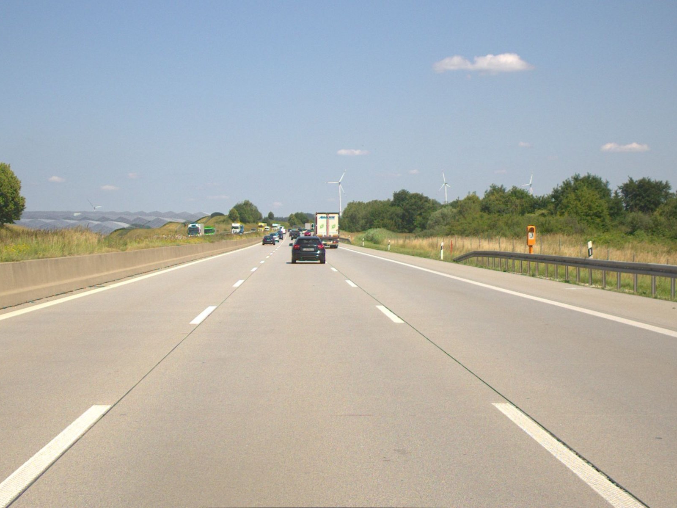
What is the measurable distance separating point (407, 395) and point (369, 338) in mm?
7350

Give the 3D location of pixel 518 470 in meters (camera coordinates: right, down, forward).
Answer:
(1.14, 1.37, 9.25)

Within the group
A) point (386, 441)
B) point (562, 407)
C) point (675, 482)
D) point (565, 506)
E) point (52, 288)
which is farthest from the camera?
point (52, 288)

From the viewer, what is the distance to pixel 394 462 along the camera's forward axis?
9568 millimetres

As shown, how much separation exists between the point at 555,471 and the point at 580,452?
0.84 meters

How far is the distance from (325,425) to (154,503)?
135 inches

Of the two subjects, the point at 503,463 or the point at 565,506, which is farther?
the point at 503,463

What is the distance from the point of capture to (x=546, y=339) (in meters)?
20.5

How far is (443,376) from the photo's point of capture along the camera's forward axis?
15334 millimetres

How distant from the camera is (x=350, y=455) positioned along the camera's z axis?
391 inches

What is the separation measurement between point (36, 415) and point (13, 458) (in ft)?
7.40

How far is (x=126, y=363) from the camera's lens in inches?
651

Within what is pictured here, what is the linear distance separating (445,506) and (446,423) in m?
3.44

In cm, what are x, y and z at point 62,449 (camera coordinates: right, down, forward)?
(-191, 135, 1001)

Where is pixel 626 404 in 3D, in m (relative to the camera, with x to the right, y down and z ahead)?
(2.56, 1.33, 12.99)

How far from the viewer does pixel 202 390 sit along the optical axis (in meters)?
13.8

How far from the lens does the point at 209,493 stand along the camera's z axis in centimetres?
856

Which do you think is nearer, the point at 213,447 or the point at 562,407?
the point at 213,447

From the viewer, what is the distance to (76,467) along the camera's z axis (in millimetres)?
9262

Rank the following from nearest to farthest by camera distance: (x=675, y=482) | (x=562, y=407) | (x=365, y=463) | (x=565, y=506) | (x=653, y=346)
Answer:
(x=565, y=506)
(x=675, y=482)
(x=365, y=463)
(x=562, y=407)
(x=653, y=346)

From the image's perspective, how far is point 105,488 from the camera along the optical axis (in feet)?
28.2

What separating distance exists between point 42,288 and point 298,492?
2460 cm
